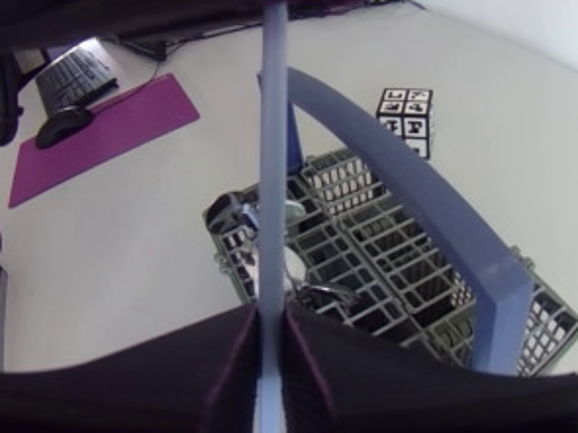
Which object, the blue arched handle at (422, 185) or pixel (529, 8), has more distance to the camera?
pixel (529, 8)
Please report the distance between the lens and pixel (531, 59). Round it.
0.63 m
i need the depth for pixel (108, 347)
Round it.
0.39 m
How much farther off is pixel (122, 159) than pixel (481, 112)? Round it.
0.10 m
Straight-line distance, pixel (210, 169) to the blue arched handle at (422, 185)? Round it.
0.45 m
How far does the camera sit from pixel (210, 169)? Round it.
0.57 m
